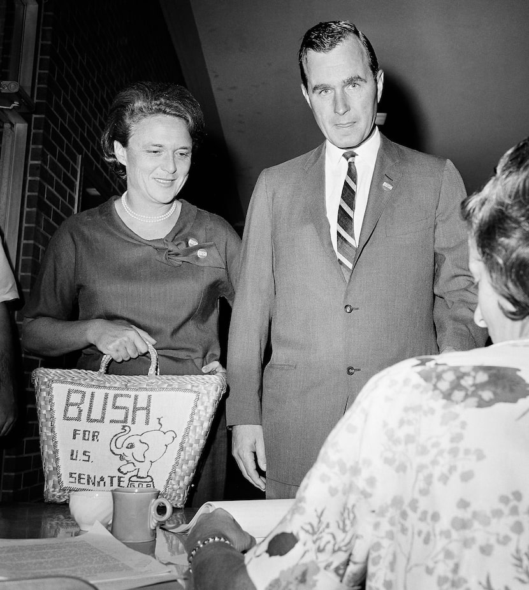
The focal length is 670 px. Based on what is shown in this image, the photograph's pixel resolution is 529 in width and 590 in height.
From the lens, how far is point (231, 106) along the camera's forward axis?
686 centimetres

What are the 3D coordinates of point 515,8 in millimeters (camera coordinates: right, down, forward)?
(1931, -2201, 5109)

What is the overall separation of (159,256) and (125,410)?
0.57 metres

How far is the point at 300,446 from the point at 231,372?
10.7 inches

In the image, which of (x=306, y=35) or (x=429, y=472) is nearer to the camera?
(x=429, y=472)

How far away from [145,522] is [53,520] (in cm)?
29

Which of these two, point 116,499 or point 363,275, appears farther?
point 363,275

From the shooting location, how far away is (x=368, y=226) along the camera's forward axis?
174 cm

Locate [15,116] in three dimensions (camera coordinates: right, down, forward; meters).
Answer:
(-1.15, -0.82, 3.06)

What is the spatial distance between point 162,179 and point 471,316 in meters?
1.01

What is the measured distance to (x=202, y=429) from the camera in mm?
1572

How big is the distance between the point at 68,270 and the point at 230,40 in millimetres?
4341

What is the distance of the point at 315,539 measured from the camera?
69cm

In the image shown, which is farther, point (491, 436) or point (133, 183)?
point (133, 183)

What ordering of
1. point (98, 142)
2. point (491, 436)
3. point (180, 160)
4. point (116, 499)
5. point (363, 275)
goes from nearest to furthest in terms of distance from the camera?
point (491, 436) → point (116, 499) → point (363, 275) → point (180, 160) → point (98, 142)

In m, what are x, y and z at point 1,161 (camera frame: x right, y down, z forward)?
(-1.22, -0.62, 3.09)

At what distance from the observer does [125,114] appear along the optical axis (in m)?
2.06

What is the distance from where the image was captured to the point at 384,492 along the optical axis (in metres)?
0.70

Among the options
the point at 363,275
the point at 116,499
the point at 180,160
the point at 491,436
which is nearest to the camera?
the point at 491,436

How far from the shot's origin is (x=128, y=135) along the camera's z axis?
207cm

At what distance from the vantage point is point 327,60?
185 centimetres

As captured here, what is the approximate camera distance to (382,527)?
27.7 inches

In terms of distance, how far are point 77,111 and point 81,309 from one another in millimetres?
2037
